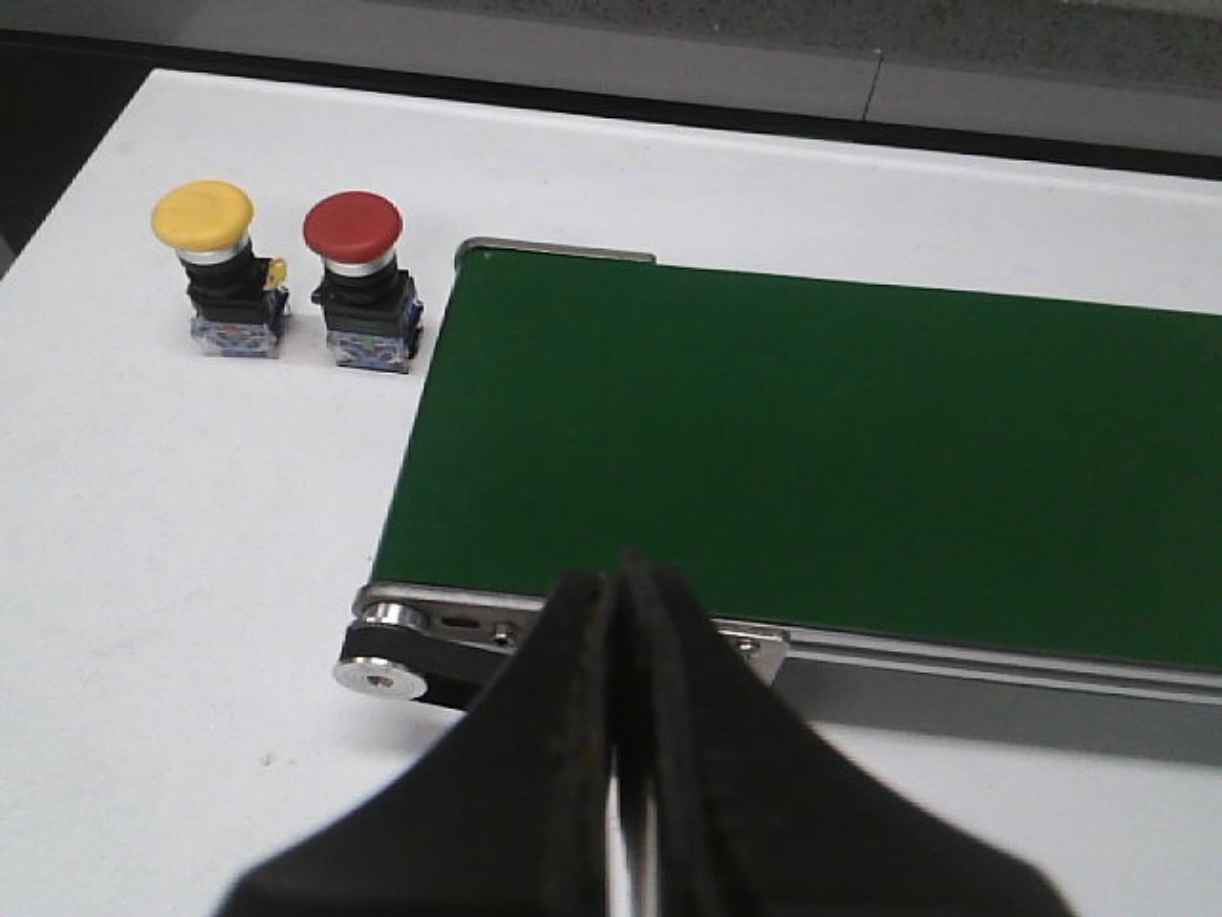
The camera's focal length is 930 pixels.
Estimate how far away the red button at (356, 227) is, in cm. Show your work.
Actual size ≈ 3.7 cm
Edge pixels: (304, 227), (401, 227)
Apparent size = 401 - 304 = 97 px
Depth = focal length × actual size / apparent size = 930 × 3.7 / 97 = 35.5 cm
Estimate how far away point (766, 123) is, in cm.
54.2
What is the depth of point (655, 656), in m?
0.093
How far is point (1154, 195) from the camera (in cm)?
51.9
